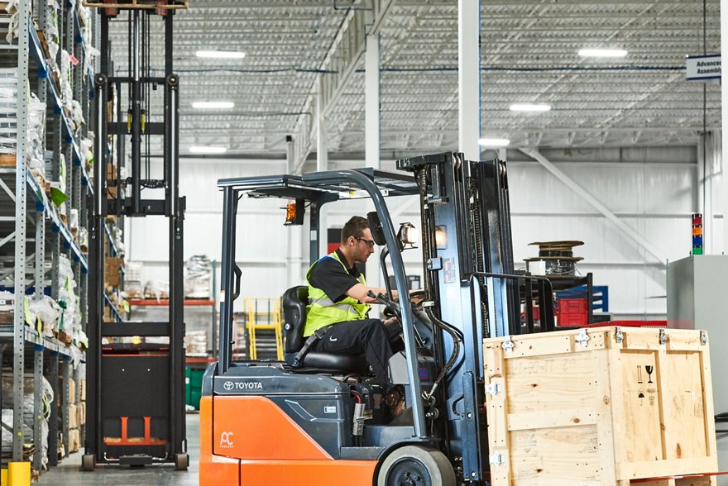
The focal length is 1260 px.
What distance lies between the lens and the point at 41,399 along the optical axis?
1135 cm

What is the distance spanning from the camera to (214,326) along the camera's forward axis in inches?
1304

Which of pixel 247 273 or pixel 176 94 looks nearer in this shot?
pixel 176 94

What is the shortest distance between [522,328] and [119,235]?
16843mm

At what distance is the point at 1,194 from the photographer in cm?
1229

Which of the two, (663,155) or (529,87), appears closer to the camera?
(529,87)

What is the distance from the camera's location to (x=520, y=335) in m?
7.43

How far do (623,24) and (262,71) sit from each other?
30.4 ft

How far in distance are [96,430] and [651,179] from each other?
95.3 ft

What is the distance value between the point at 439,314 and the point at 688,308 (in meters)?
2.14

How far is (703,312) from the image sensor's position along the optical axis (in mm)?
8655

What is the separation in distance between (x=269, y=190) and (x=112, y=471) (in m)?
4.86

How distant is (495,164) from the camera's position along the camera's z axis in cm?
791

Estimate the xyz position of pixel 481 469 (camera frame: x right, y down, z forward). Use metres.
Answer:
(0.68, 1.31, 7.32)

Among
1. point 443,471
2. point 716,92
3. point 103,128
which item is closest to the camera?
point 443,471

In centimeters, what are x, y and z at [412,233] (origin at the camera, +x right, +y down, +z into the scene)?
(28, -5, 727)

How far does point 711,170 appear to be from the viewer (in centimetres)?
3755

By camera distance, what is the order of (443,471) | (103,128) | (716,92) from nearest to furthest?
(443,471), (103,128), (716,92)

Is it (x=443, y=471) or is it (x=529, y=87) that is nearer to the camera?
(x=443, y=471)

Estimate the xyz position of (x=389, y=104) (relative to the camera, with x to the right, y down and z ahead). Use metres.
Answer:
(0.70, -3.83, 34.86)

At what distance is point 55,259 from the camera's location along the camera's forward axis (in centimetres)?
1259

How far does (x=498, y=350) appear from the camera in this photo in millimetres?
7153

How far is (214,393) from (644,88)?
25932 mm
